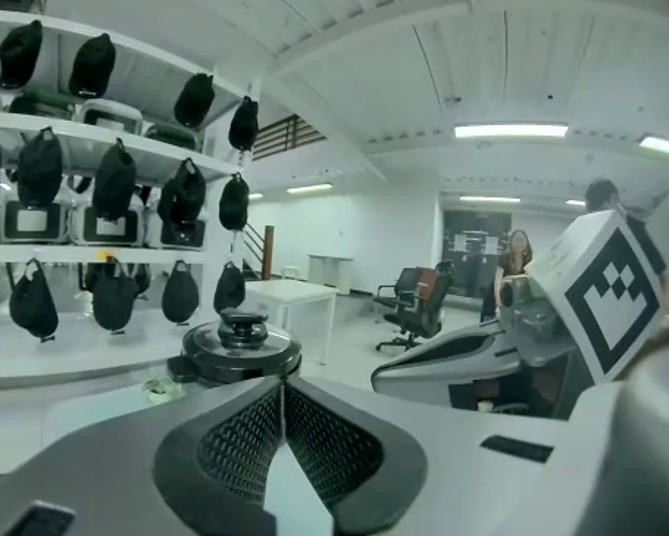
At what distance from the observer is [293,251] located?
521.3 cm

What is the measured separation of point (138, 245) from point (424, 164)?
4383mm

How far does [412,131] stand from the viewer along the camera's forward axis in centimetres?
294.2

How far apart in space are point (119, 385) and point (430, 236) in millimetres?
4633

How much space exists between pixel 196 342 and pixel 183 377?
0.280 ft

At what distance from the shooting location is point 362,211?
4.628 meters

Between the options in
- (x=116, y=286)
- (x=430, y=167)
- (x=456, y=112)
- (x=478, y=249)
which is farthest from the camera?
(x=478, y=249)

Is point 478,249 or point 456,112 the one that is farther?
point 478,249

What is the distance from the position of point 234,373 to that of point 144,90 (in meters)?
1.374

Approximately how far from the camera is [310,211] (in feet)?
16.623

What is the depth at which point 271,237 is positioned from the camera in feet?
14.053

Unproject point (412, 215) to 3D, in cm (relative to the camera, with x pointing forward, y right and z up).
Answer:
(425.7, 150.6, 98.2)

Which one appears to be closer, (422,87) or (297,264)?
(422,87)

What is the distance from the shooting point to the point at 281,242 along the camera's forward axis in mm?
5314

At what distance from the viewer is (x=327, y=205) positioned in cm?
492.3

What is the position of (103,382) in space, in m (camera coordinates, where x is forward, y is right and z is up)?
(0.709, -1.194, -0.643)

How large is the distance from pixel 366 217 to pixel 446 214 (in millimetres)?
1957

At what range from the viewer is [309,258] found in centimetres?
483.5

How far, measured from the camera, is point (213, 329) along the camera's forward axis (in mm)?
439

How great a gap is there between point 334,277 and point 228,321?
422.6 centimetres

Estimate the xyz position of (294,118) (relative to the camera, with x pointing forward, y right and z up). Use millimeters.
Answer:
(4011, -683, 3067)

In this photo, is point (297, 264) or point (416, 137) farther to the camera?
point (297, 264)

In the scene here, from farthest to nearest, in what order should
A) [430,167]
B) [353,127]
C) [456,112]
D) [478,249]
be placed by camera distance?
[478,249] → [430,167] → [353,127] → [456,112]
